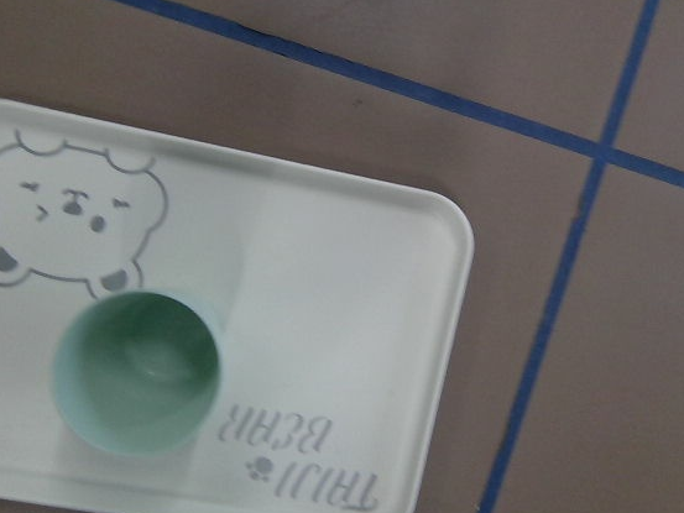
how far away is point column 182, row 198 from the camera in this shot
Give it in cm.
About 33.5 cm

What's the 3D distance point column 19, row 272 to point column 182, row 198 (cm)?
About 10.2 cm

How far does the camera sit from point column 345, row 135 (cm)?
About 34.5 cm

So how far away from us is point column 137, row 231 in this picture (cm)?
About 33.3 cm

how far between point column 588, row 179 and point column 345, row 135
Give it in cm.
About 15.8 cm

